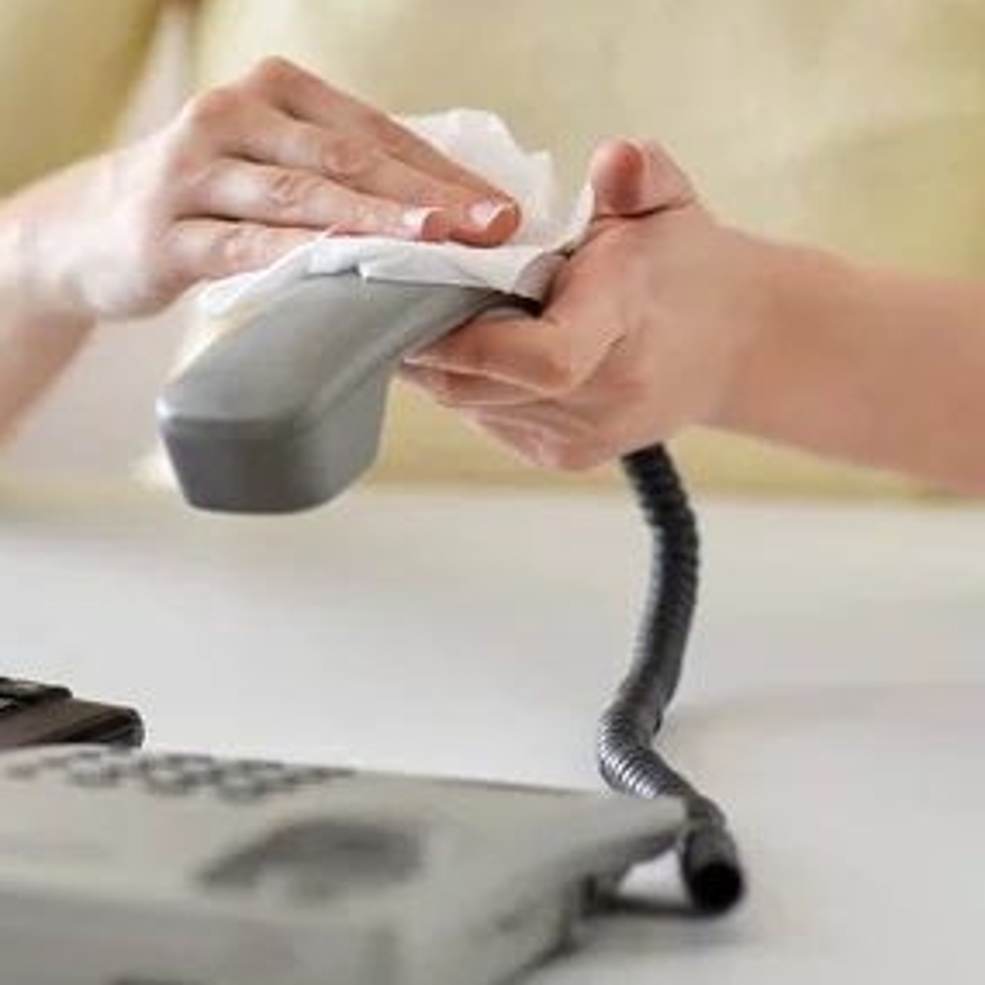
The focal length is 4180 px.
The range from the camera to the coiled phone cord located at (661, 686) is 1.545 m.
